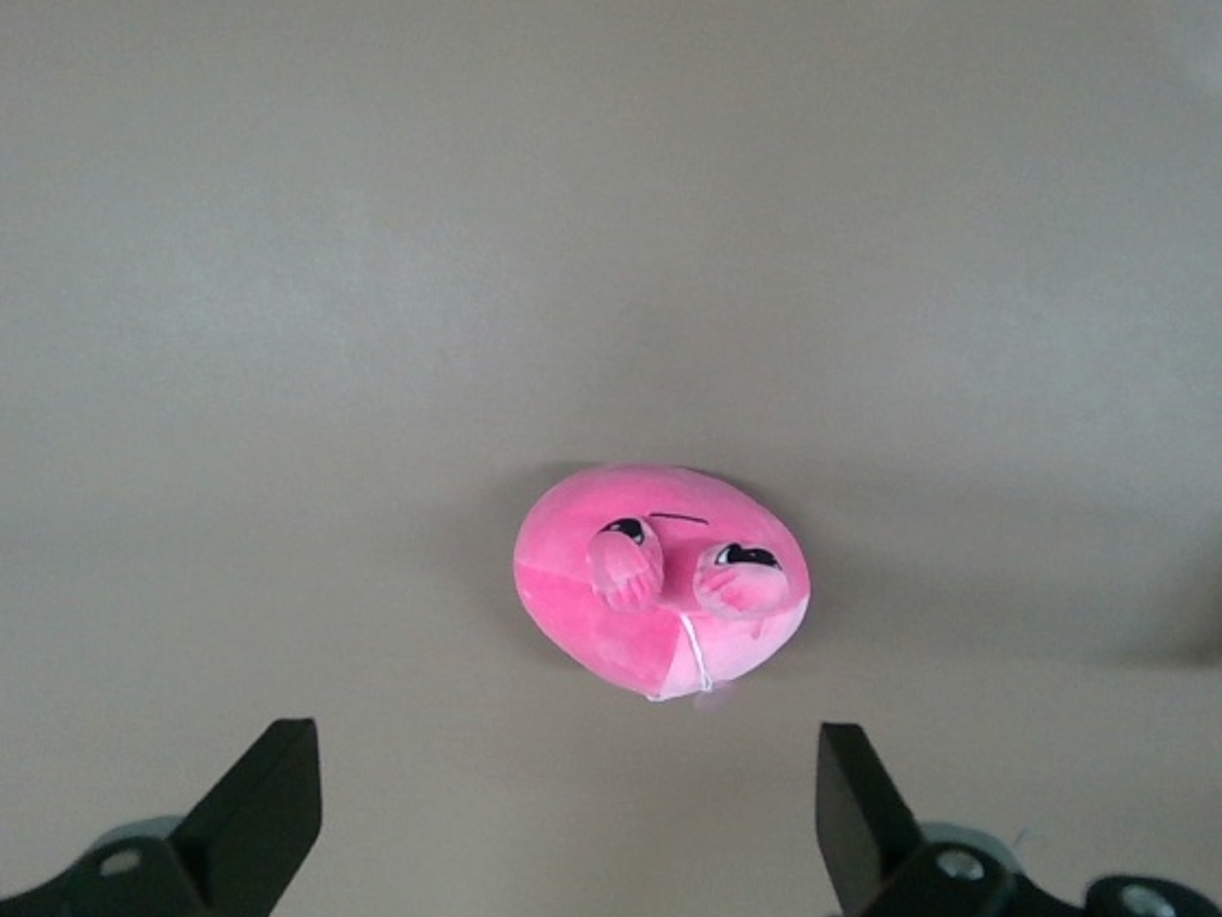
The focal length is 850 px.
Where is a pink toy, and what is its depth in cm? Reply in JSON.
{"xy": [661, 576], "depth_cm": 45.6}
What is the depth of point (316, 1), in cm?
59.1
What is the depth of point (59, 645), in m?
0.63
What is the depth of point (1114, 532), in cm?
63.4
